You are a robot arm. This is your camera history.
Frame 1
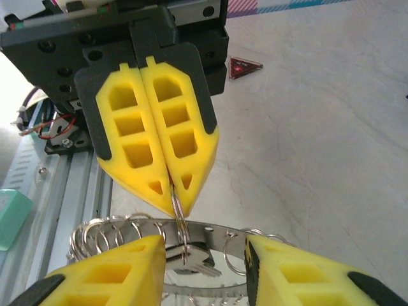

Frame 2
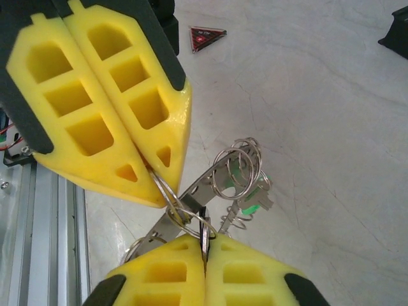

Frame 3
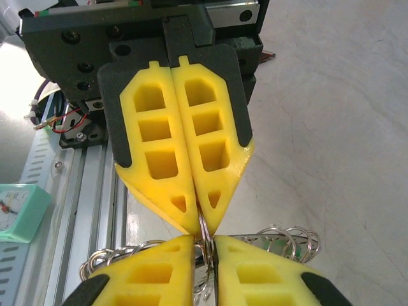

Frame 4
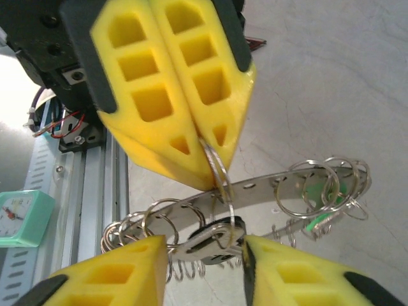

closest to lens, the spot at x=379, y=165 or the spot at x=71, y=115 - The spot at x=379, y=165
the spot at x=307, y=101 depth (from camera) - 35.0cm
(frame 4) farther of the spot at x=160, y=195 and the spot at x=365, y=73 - The spot at x=365, y=73
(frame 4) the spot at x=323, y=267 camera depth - 6.7cm
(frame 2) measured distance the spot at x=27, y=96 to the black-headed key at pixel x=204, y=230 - 6.8cm
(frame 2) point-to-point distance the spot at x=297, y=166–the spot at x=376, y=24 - 28.9cm
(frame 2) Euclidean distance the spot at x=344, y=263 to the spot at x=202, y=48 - 35.0cm
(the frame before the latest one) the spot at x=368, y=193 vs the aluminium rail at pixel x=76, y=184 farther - The aluminium rail at pixel x=76, y=184
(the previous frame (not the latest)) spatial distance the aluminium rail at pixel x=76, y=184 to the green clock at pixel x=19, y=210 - 6.7cm
